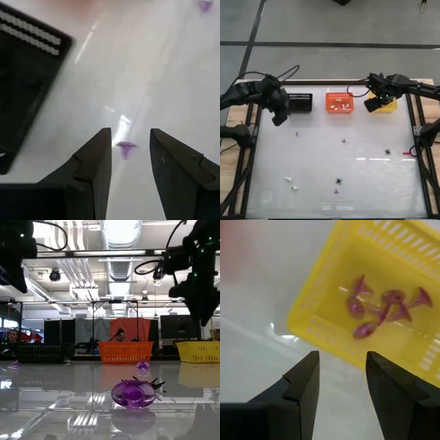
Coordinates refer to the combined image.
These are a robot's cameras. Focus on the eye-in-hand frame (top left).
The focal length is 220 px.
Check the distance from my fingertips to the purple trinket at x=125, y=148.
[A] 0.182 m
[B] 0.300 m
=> A
